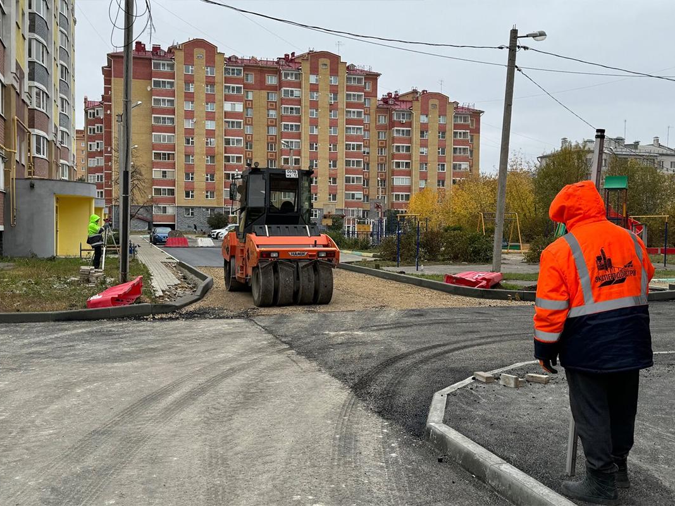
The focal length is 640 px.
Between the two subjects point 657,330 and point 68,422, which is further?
point 657,330

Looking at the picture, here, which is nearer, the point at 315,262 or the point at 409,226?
the point at 315,262

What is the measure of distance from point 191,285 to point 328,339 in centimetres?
845

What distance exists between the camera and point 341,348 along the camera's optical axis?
840 centimetres

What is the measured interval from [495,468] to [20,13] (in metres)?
32.8

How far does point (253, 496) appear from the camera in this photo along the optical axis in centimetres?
373

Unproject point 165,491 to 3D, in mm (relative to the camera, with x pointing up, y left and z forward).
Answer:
(-1409, 1018, 3800)

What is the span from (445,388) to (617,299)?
2.79 metres

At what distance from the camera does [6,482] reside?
390 cm

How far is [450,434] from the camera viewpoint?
14.8ft

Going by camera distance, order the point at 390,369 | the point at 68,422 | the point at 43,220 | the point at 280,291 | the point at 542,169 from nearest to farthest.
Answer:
the point at 68,422 < the point at 390,369 < the point at 280,291 < the point at 43,220 < the point at 542,169

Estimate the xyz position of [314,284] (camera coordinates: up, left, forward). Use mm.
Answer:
(-638, 455, 12870)

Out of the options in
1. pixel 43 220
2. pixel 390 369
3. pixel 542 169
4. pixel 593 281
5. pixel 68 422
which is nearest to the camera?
pixel 593 281

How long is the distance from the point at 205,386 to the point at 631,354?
4151 millimetres

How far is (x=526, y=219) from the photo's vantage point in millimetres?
41935

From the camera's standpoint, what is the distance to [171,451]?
4.49 metres

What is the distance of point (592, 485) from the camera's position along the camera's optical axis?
11.9ft

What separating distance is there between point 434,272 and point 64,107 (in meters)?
44.9

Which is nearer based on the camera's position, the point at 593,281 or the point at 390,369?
the point at 593,281

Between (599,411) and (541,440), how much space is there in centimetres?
105

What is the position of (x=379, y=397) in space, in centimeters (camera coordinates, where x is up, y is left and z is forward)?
(-133, -39, 595)

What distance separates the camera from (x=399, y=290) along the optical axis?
16012 millimetres

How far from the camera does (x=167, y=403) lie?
18.8 feet
